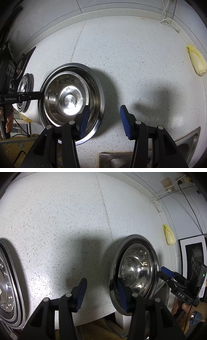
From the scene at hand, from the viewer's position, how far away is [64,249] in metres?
0.133

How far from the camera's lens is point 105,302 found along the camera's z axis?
0.535ft

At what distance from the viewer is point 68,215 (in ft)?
0.459

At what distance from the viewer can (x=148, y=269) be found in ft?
0.592

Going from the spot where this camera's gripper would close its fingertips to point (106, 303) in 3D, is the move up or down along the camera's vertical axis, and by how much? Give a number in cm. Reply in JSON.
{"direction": "down", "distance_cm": 6.9}

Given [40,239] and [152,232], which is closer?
[40,239]

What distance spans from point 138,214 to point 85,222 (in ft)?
0.760

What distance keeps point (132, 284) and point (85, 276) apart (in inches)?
4.58

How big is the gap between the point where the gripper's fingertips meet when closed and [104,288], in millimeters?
47

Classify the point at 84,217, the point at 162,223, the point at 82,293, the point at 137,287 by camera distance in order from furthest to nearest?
the point at 162,223 > the point at 137,287 > the point at 84,217 > the point at 82,293

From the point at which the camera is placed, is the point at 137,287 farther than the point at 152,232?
No

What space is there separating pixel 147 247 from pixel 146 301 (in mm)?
140

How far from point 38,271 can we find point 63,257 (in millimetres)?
55

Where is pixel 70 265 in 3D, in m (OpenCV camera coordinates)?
(-0.059, 0.011, 0.136)

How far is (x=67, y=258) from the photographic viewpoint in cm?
13.4

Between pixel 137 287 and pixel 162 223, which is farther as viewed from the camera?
pixel 162 223

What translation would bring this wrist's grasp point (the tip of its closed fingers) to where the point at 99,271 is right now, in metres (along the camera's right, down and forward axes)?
(-0.006, -0.009, 0.032)

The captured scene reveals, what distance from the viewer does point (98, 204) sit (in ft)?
0.579

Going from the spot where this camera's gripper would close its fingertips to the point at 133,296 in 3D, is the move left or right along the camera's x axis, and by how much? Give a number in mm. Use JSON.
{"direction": "right", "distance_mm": 32}

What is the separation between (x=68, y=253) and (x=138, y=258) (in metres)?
0.155

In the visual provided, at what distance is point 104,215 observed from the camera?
181 mm

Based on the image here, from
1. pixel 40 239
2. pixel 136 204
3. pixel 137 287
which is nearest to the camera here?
pixel 40 239

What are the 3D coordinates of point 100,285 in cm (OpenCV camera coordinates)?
(-0.5, 5.7, 16.1)

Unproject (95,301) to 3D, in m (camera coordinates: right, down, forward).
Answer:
(-0.014, 0.093, 0.154)

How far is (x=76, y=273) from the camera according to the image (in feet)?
0.460

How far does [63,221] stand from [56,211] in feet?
0.109

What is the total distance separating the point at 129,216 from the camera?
22.7 cm
